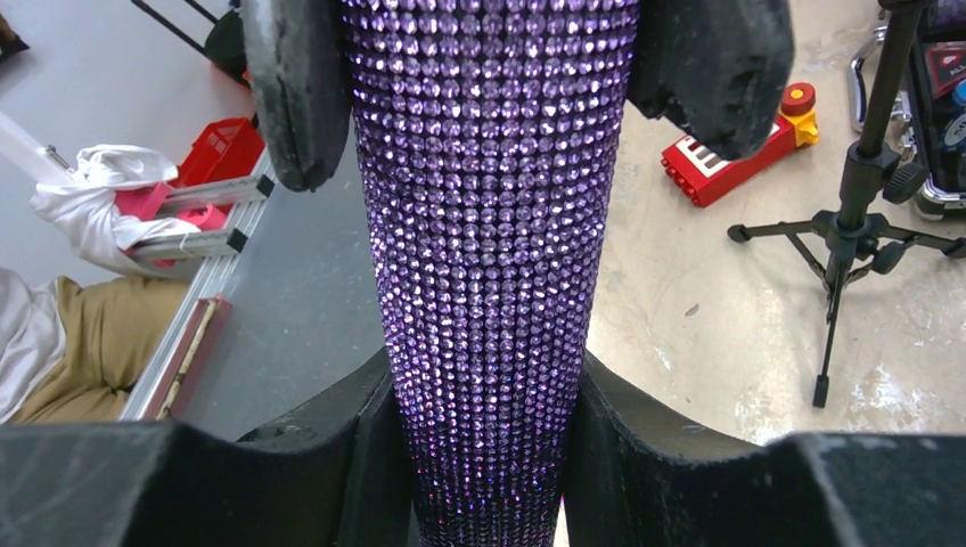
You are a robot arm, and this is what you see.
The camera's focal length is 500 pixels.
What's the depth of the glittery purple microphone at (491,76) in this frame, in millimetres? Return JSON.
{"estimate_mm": 58}

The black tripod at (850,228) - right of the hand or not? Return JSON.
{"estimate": true}

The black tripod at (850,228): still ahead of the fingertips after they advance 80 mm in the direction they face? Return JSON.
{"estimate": true}

